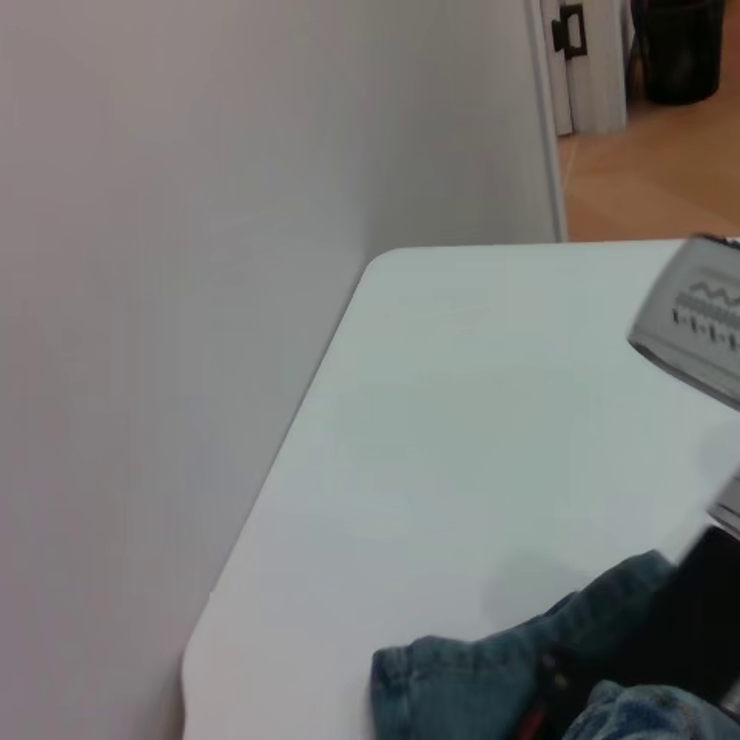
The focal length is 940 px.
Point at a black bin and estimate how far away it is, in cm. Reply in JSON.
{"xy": [679, 31], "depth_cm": 207.9}
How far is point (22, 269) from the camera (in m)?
0.404
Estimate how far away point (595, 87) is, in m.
2.163
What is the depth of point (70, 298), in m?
0.433
